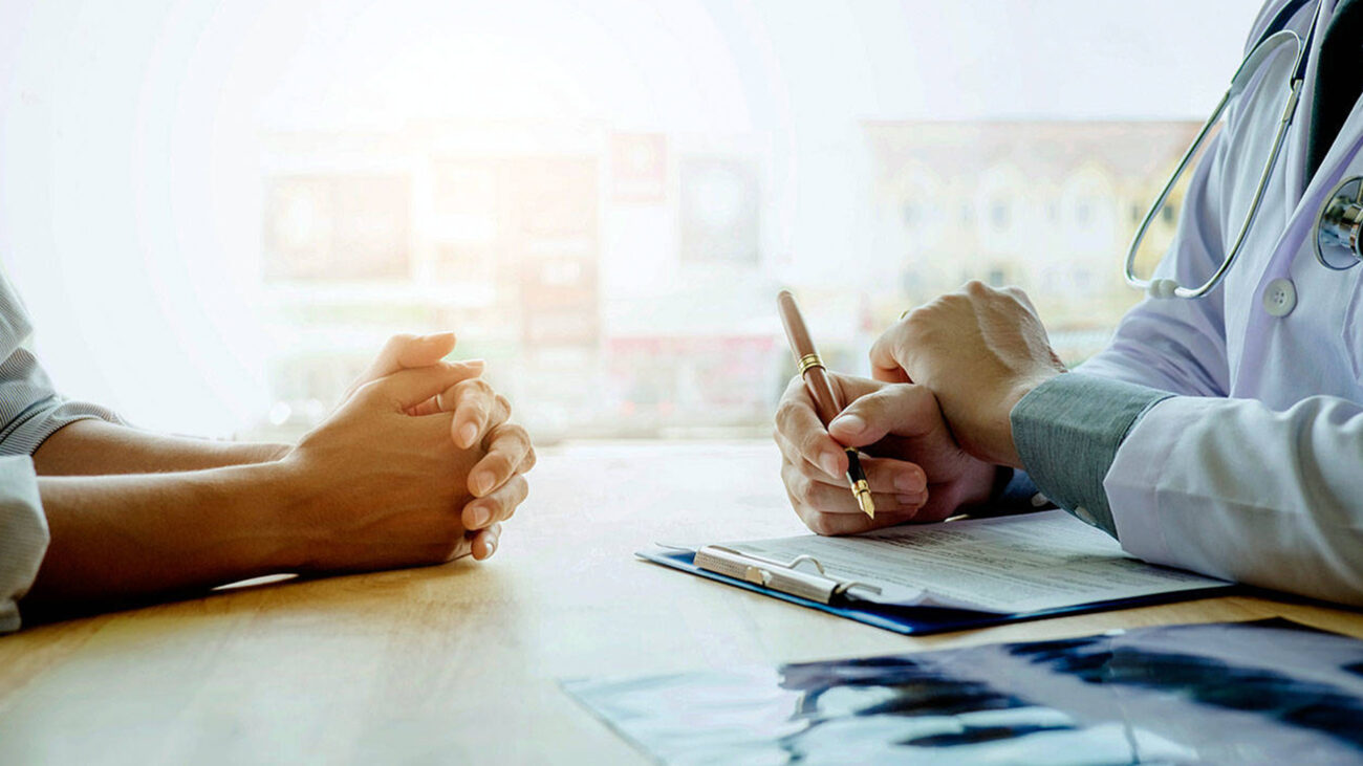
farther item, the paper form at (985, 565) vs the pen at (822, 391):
The pen
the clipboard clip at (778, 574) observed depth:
75.8 cm
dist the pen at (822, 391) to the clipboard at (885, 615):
26.8 cm
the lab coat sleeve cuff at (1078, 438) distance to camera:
82.5 cm
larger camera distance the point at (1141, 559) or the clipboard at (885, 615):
The point at (1141, 559)
